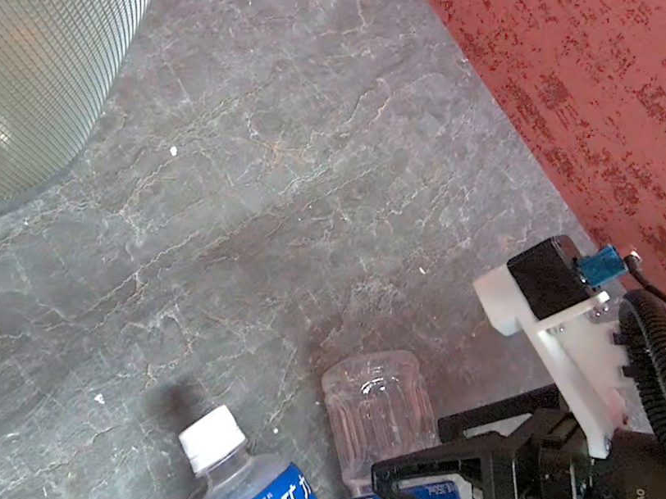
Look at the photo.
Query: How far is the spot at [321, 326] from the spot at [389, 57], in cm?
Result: About 33.6 cm
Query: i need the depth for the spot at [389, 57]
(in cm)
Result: About 62.4 cm
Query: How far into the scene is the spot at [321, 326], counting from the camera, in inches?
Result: About 16.2 in
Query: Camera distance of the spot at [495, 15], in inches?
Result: About 29.6 in
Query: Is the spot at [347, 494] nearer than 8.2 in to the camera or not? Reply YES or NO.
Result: NO
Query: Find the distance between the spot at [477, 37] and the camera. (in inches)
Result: About 30.5 in
